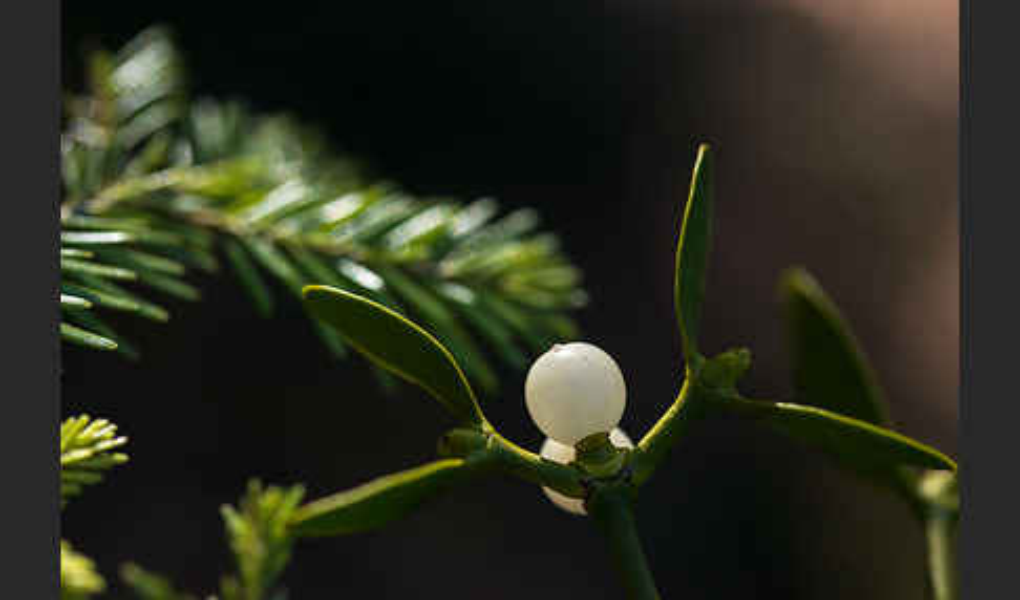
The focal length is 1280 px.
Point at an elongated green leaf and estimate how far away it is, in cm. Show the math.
Position in the image: (840, 435)
Edge pixels: (716, 401), (955, 468)
Span in the image = √((955 - 716)² + (468 - 401)²) = 248 px
True span ≈ 2.1 cm
Depth = focal length · true span / span in the image = 1280 · 2.1 / 248 = 10.8 cm
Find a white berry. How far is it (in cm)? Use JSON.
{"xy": [576, 393], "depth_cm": 10.9}
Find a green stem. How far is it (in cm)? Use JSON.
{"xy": [668, 431], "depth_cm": 10.9}
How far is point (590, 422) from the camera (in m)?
0.110
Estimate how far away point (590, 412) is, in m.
0.110
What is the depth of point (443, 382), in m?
0.108
